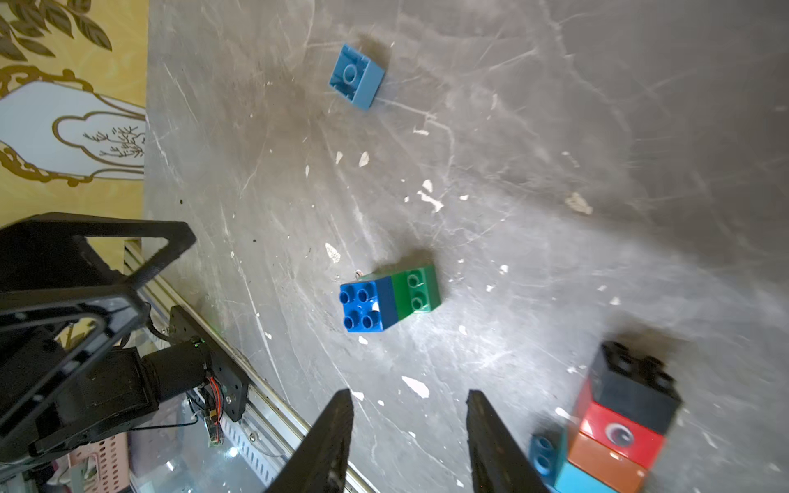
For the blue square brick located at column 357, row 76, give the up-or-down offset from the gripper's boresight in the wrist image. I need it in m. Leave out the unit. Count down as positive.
-0.103
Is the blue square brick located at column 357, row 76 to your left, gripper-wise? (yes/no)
yes
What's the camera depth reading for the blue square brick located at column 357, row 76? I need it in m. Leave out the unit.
0.220
